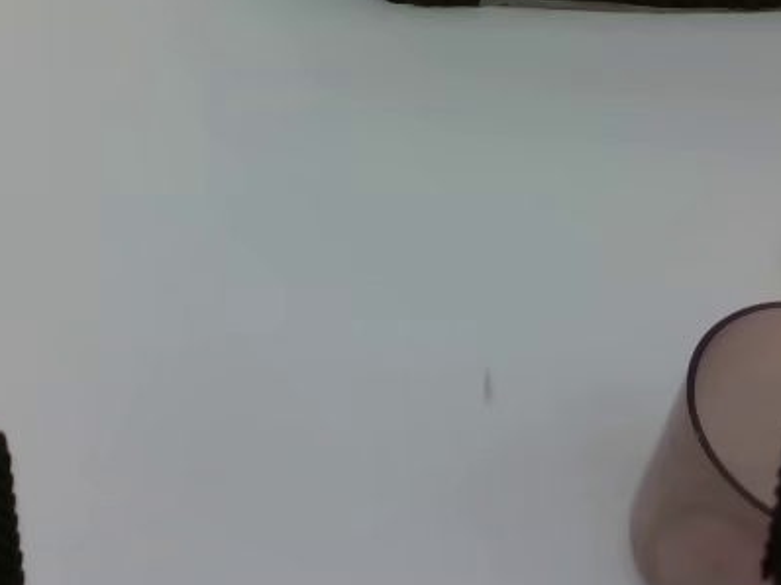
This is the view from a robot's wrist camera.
the translucent cup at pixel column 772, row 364 side relative to gripper (left/right)	Right.
approach-axis distance from fingertips to the translucent cup	7.3 inches.
